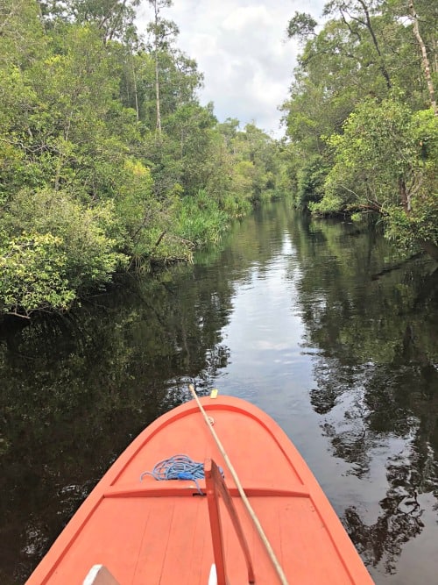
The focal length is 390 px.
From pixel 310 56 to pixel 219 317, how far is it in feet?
61.4

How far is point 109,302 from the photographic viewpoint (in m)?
14.3

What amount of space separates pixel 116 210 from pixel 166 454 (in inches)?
517

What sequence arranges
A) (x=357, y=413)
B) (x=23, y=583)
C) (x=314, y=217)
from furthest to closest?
(x=314, y=217) → (x=357, y=413) → (x=23, y=583)

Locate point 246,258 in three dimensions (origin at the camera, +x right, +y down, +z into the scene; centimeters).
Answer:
(139, -173, 1966)

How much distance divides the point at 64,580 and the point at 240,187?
148 ft

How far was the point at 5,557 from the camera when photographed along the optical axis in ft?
12.4

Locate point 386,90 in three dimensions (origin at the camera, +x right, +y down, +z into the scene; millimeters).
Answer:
(8074, -9698, 18734)

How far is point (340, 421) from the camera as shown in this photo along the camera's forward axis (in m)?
5.47

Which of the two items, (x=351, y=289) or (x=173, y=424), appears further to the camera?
(x=351, y=289)

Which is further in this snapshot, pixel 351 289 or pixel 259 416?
pixel 351 289

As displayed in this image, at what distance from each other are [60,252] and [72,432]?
18.7ft

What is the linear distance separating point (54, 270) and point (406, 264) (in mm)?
12191

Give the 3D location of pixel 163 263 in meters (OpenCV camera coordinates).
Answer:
(-2.74, -1.42, 19.17)

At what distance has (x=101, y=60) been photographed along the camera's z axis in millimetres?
18125

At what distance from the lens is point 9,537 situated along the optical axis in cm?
404

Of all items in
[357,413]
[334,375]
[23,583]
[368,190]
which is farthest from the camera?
[368,190]

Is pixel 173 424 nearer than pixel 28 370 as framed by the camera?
Yes

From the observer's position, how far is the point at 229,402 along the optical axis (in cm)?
496

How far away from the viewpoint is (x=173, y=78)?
34688 millimetres

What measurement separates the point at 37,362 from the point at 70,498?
17.7ft

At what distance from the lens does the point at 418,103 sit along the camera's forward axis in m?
17.7

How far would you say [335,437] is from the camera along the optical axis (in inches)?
202
